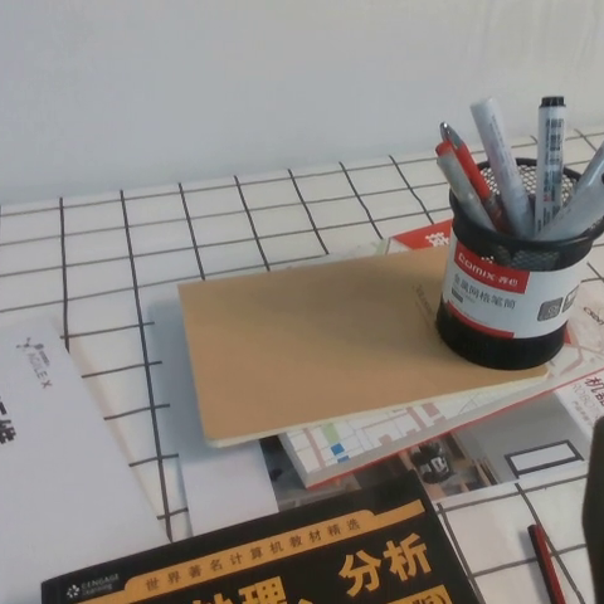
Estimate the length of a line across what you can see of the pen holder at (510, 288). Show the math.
True size ≈ 7.9 cm
Opposite edges: (446, 276), (576, 293)
Size in pixels = √((576 − 446)² + (293 − 276)²) = 131 px
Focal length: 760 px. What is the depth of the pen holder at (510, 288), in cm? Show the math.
Depth = focal length × true size / size in pixels = 760 × 7.9 / 131 = 45.8 cm
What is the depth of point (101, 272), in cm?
60.2
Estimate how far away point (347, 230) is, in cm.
65.2
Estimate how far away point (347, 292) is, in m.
0.549
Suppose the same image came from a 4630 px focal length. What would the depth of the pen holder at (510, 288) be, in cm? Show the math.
Depth = focal length × true size / size in pixels = 4630 × 7.9 / 131 = 279.2 cm
